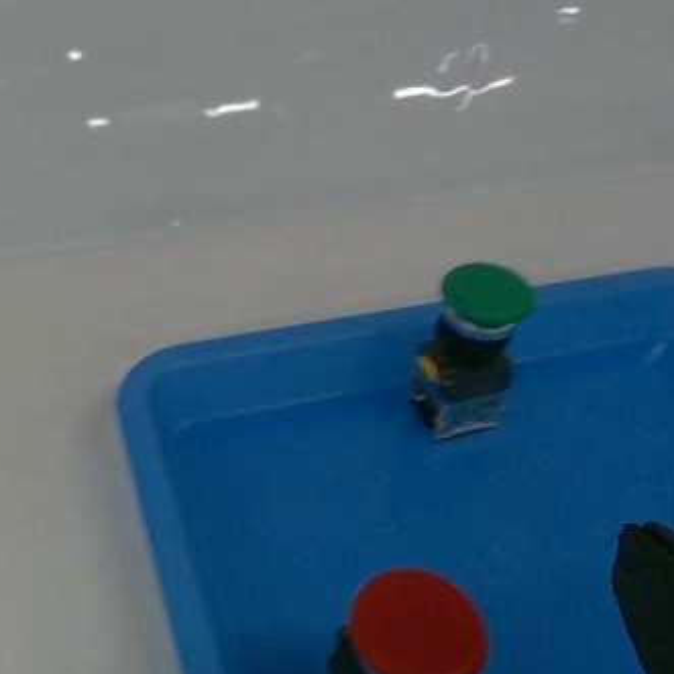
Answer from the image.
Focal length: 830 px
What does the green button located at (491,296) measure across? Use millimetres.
about 37 millimetres
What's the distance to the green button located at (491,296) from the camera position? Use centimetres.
about 34 centimetres
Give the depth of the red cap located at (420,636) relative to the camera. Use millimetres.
about 228 millimetres
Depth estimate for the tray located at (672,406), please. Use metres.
about 0.40 metres
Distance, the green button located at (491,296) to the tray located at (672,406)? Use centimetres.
about 14 centimetres
